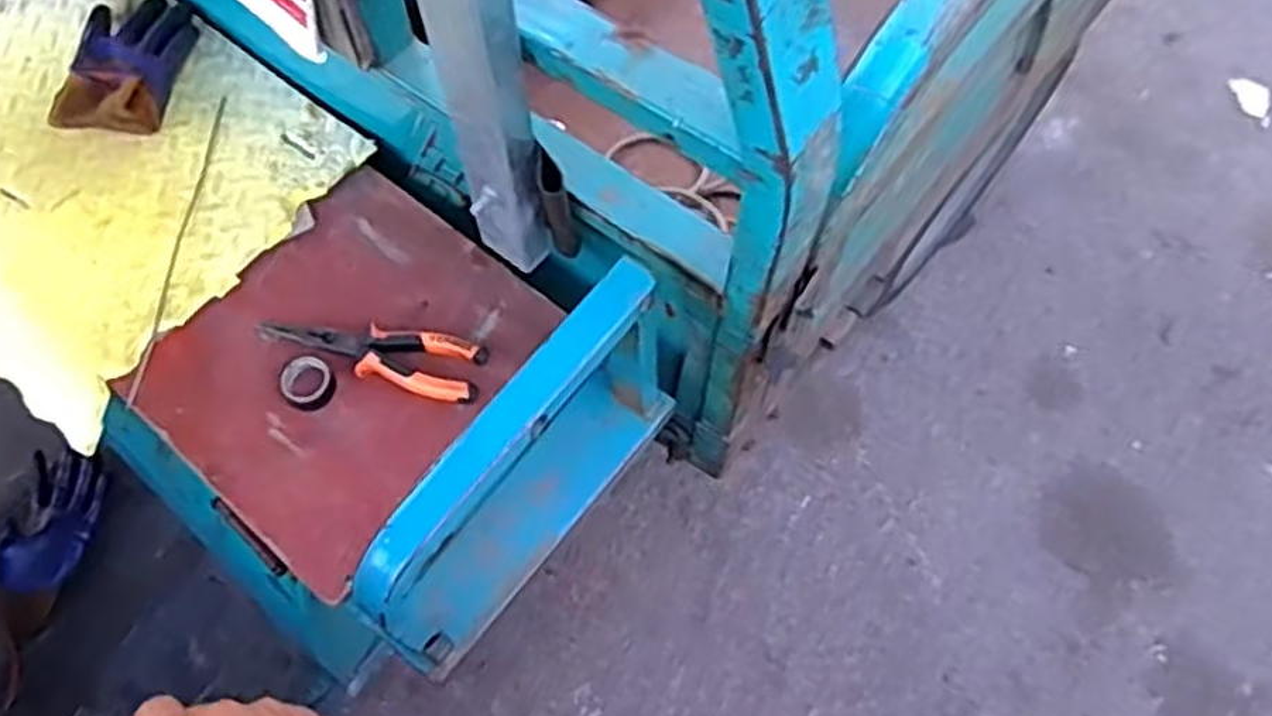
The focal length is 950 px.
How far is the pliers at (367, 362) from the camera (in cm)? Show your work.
Opposite edges: (267, 336), (472, 382)
Real span across the line of sight ≈ 17.4 cm
Apparent span = sqrt((472 - 267)^2 + (382 - 336)^2) = 210 px
Distance = focal length * real span / apparent span = 950 * 17.4 / 210 = 78.7 cm
